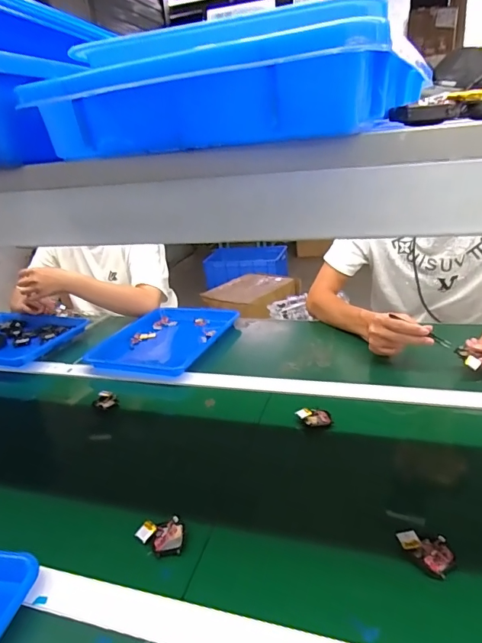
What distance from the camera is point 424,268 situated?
980 millimetres

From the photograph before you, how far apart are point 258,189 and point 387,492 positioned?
38.66 inches

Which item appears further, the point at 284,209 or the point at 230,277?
the point at 230,277

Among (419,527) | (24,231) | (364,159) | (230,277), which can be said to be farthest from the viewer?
(230,277)

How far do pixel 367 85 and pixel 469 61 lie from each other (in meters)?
0.698

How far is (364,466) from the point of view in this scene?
103.3cm

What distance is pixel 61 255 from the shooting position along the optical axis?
1273 mm

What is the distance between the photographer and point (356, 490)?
1037mm

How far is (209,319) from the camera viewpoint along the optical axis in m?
1.090

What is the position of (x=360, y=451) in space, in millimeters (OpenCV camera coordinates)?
(279, 303, 1026)

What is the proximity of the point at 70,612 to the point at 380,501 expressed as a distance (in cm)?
79.6

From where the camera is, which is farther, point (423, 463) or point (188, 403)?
point (423, 463)

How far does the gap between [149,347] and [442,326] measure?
2.262 ft

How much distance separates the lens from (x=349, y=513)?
1.039 m

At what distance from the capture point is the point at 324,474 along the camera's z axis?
1.060 metres

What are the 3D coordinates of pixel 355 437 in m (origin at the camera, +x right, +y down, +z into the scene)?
(0.267, 0.271, 1.024)

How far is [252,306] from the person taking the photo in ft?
7.595

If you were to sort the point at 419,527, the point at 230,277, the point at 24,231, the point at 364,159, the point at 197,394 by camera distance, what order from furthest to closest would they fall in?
the point at 230,277 > the point at 419,527 > the point at 197,394 > the point at 24,231 > the point at 364,159

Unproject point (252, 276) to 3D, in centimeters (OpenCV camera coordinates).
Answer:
(7.4, -28.2, 273.7)

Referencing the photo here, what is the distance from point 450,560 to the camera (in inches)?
17.30

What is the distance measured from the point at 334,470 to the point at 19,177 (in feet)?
3.142

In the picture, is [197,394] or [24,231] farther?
[197,394]

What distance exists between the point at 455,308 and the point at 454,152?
876 mm
